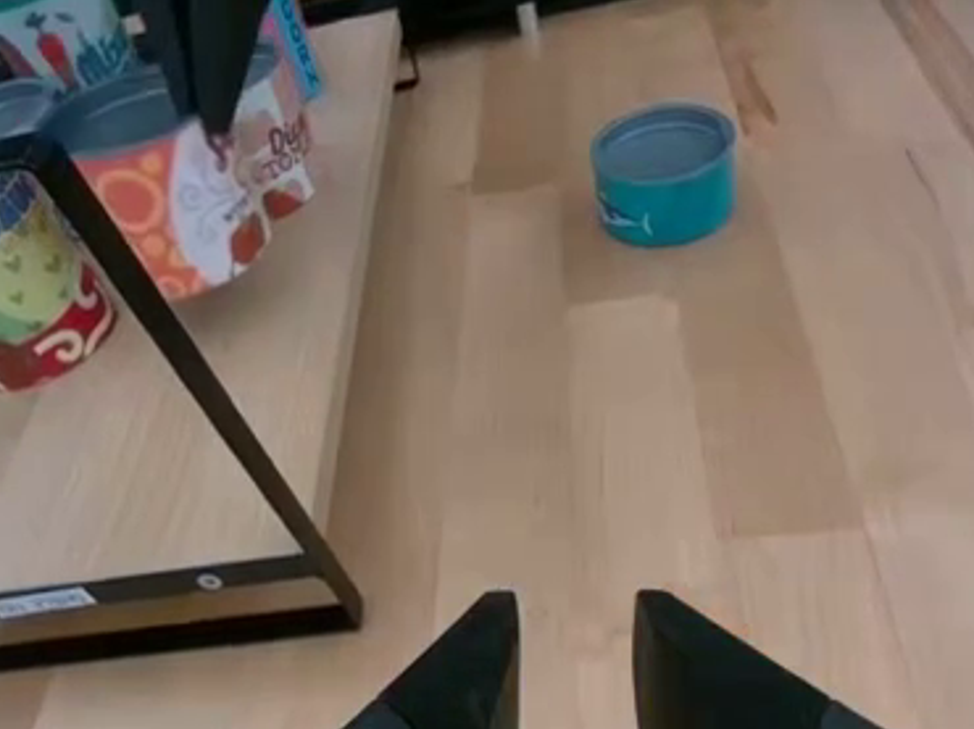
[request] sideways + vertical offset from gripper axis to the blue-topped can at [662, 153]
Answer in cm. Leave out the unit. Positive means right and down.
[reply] [7, -6]
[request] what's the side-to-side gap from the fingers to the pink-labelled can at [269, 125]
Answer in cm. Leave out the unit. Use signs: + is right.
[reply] -11
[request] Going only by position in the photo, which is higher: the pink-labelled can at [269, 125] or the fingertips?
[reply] the pink-labelled can at [269, 125]
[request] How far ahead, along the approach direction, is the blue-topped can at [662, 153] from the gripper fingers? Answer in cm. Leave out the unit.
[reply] 32
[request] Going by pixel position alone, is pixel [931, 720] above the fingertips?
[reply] no
